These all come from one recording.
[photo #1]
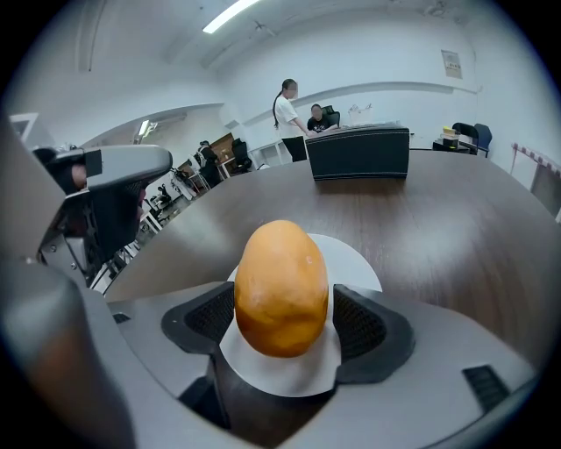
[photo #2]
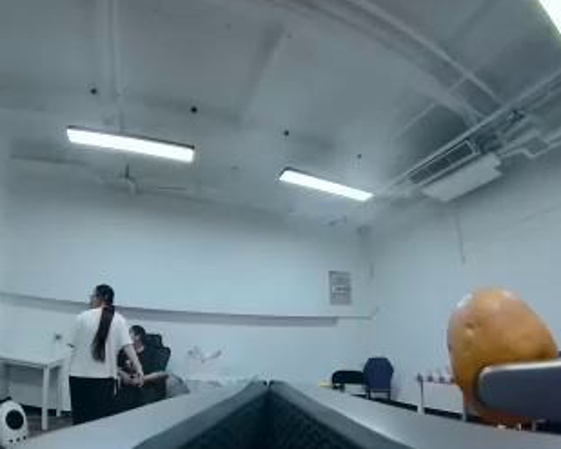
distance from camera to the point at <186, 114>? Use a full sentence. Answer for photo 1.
Looking through the camera, the point at <186, 114> is about 3.47 meters away.

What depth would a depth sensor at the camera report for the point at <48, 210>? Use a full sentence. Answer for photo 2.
Along the camera's viewing axis, the point at <48, 210> is 3.32 meters out.

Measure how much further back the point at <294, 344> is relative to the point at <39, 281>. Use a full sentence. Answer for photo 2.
The range offset of the point at <294, 344> beyond the point at <39, 281> is 1.27 meters.

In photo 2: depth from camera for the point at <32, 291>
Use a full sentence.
The point at <32, 291> is at a depth of 2.88 meters.

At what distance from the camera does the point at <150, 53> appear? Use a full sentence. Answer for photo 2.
The distance from the camera to the point at <150, 53> is 2.31 meters.

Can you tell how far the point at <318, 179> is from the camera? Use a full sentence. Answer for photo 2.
The range from the camera to the point at <318, 179> is 3.25 meters.

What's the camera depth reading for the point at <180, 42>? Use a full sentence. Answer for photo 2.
The depth of the point at <180, 42> is 2.25 meters.

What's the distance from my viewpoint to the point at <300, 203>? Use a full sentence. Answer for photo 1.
The point at <300, 203> sits 0.27 meters from the camera.

